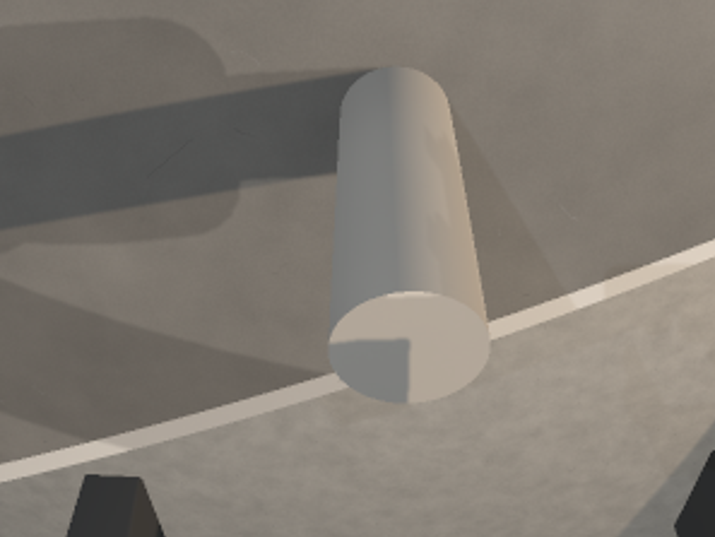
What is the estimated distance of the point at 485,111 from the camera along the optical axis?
0.203m

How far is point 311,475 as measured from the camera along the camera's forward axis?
1809 millimetres

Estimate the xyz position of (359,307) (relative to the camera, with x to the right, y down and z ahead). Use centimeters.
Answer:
(0.0, 0.6, 13.3)

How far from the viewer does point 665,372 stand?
5.201ft

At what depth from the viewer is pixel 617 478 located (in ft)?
6.023

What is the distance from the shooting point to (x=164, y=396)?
0.279 m

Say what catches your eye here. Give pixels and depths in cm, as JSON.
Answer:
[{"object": "cylinder", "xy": [403, 246], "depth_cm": 14.0}]

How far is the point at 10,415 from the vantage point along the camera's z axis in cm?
29.1

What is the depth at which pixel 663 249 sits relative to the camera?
0.233m

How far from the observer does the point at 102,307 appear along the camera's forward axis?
25.1 centimetres
